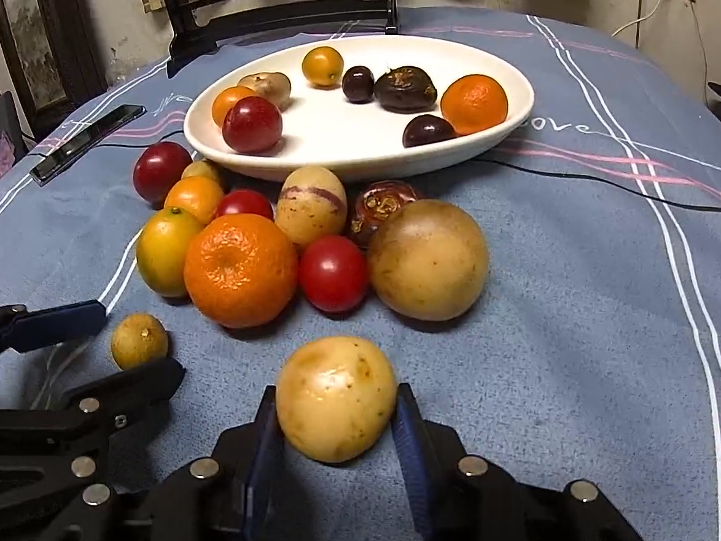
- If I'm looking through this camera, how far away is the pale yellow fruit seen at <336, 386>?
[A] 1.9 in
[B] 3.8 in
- [B] 3.8 in
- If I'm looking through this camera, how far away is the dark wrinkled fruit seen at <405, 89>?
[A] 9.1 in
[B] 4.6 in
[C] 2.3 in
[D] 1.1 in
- [A] 9.1 in
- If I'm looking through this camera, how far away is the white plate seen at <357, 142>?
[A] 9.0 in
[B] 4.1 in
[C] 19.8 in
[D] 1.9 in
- [A] 9.0 in
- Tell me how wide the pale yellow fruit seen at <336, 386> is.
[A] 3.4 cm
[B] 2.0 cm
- [A] 3.4 cm
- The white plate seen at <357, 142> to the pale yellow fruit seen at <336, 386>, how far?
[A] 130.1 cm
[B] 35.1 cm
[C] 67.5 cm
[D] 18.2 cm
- [D] 18.2 cm
